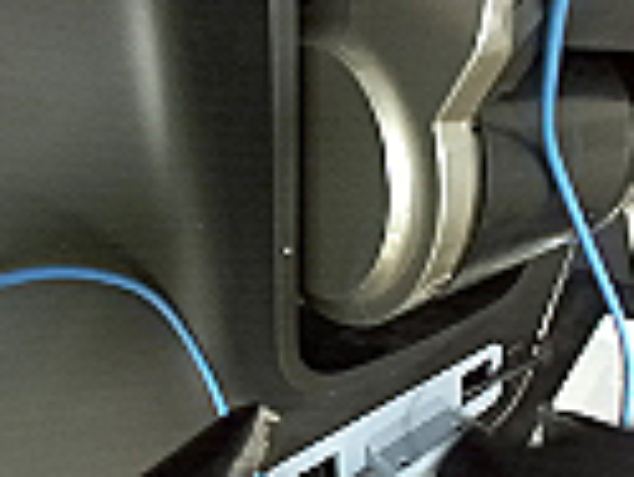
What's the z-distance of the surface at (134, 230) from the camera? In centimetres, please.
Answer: 17.7 centimeters
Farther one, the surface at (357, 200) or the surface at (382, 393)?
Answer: The surface at (382, 393)
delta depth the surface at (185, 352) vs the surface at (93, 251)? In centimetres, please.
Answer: 2.8 centimeters
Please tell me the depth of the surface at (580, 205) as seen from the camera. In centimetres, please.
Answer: 19.7 centimeters
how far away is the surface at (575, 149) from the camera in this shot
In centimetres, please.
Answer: 18.0 centimeters
